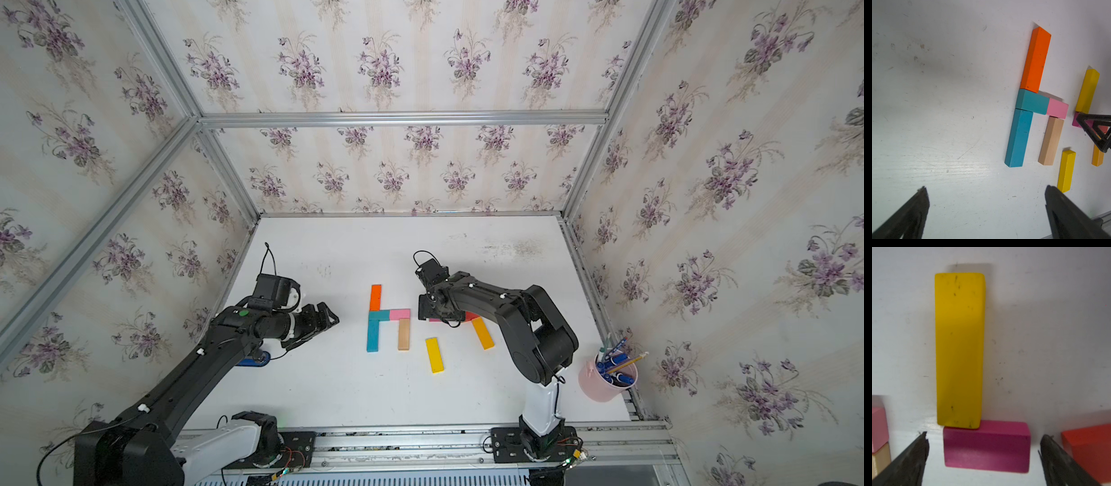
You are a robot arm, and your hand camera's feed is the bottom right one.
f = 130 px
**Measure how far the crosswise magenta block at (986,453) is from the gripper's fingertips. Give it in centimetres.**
It measures 0.7 centimetres.

